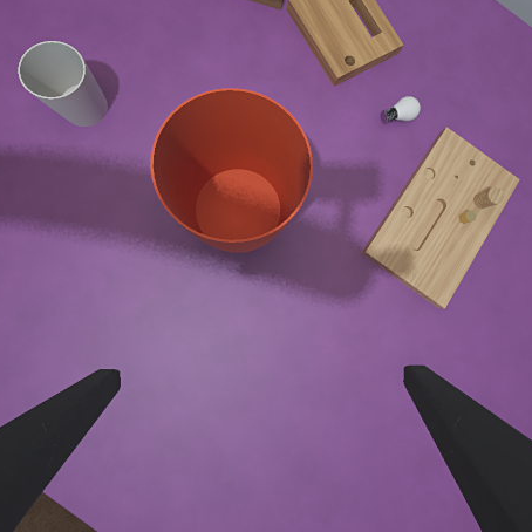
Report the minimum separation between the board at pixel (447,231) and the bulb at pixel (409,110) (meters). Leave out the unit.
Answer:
0.041
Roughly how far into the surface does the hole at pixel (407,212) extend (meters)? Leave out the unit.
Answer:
0.008
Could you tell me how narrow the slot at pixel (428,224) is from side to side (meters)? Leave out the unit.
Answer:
0.016
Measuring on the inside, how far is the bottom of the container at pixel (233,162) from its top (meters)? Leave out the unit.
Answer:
0.179
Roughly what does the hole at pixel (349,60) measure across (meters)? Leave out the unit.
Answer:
0.015
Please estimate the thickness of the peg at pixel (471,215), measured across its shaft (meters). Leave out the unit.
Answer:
0.014
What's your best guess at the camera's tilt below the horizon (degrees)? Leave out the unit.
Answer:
86
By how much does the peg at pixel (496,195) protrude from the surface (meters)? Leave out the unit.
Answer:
0.031
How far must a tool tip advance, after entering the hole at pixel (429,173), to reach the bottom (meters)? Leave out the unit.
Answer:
0.005
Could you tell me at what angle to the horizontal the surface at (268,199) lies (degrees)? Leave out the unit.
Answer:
0
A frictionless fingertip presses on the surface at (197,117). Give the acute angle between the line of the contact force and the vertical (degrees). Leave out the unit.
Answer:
89
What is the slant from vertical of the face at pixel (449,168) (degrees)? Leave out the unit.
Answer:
90
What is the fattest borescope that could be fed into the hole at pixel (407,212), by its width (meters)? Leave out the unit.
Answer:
0.015
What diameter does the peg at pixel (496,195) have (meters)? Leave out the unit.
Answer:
0.021
